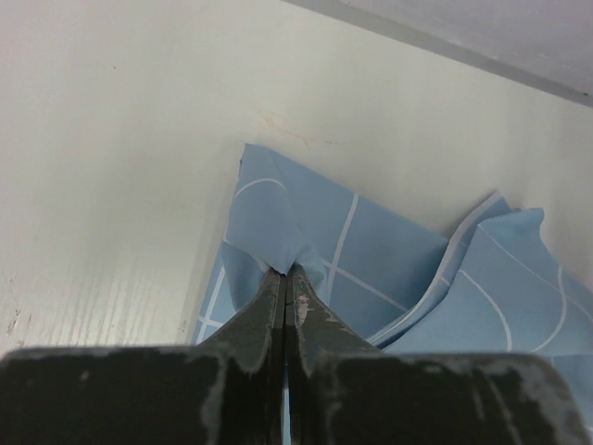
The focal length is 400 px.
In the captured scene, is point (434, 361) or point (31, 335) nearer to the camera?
point (434, 361)

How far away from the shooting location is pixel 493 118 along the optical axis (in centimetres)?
30.0

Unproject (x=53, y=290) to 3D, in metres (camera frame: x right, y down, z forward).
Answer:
(-0.138, 0.039, 0.224)

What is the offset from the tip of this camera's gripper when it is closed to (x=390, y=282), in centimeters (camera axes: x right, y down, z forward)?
(6.5, 2.0, 11.4)

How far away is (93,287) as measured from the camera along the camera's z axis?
229 mm

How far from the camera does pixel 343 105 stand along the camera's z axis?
0.275 metres

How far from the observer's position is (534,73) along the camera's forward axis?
12.52 inches

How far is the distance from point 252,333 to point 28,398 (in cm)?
5.5

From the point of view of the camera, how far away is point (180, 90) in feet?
0.828

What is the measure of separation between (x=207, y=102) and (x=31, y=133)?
0.104 metres

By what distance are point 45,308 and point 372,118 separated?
9.26 inches

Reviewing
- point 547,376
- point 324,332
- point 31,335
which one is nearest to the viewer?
point 547,376

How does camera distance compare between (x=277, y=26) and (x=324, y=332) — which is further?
(x=277, y=26)

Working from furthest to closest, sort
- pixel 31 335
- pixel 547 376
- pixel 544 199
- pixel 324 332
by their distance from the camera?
1. pixel 544 199
2. pixel 31 335
3. pixel 324 332
4. pixel 547 376

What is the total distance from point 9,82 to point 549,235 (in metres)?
0.375

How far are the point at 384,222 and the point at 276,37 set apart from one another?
14.5 cm

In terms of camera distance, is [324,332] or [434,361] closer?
[434,361]

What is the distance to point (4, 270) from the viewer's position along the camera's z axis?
0.220 m

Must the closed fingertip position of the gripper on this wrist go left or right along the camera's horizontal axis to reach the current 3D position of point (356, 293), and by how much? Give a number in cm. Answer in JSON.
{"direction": "right", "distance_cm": 4.2}

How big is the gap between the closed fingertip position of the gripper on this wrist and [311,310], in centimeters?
5.2

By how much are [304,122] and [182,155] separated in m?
0.083

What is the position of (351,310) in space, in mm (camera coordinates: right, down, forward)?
(35, 55, 253)

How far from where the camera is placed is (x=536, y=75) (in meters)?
0.319

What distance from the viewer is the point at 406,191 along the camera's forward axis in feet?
0.911

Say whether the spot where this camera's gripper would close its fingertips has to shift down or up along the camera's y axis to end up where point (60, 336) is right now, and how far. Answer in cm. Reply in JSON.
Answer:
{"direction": "down", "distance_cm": 4.5}

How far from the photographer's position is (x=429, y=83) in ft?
0.958

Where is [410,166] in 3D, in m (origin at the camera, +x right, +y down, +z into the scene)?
(0.079, -0.039, 0.281)
